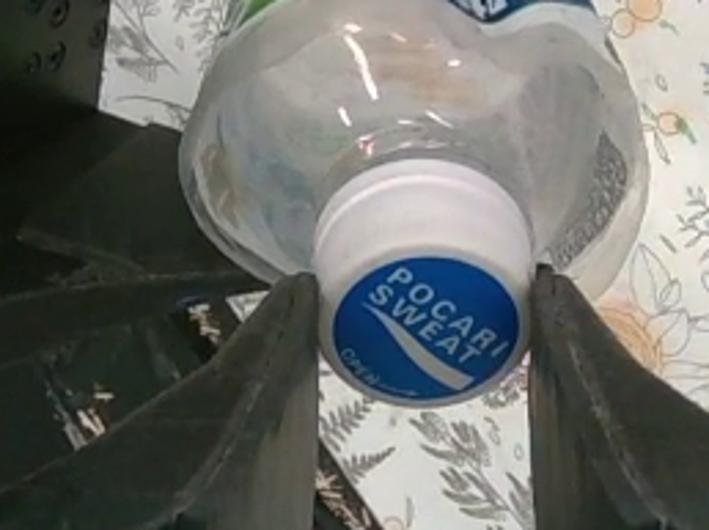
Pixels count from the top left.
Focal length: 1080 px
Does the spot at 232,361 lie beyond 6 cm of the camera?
Yes.
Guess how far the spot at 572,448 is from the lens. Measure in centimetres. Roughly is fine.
It's 9 cm away.
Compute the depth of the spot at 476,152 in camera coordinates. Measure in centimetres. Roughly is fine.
Roughly 15 cm.
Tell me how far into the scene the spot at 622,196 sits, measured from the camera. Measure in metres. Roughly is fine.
Around 0.17 m.
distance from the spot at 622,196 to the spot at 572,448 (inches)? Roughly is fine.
My estimate is 4 in.
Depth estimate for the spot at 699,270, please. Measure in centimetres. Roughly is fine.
Approximately 37 cm.
